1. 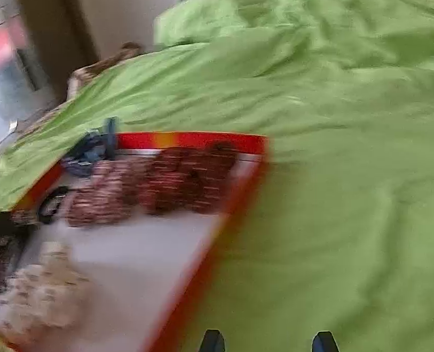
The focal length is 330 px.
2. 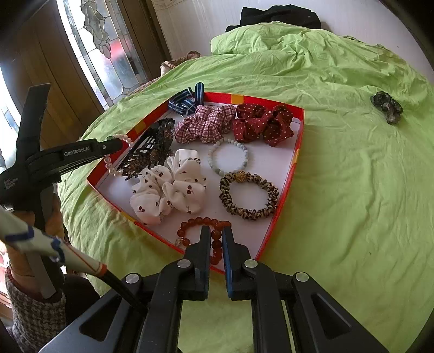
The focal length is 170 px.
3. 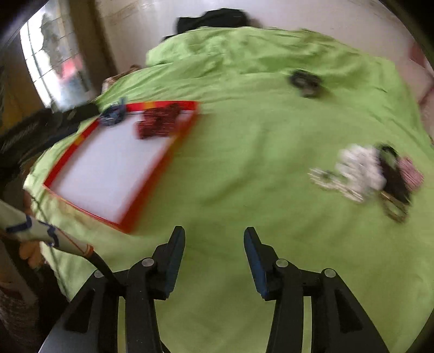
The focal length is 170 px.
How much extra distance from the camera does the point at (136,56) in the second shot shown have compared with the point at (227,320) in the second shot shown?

622 mm.

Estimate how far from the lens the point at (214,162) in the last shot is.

224 mm.

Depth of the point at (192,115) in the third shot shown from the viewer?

265 mm.

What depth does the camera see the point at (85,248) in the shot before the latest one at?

171 mm.

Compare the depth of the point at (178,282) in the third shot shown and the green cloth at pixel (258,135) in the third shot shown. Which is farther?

The green cloth at pixel (258,135) in the third shot shown.

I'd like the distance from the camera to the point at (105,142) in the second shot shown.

175 mm.

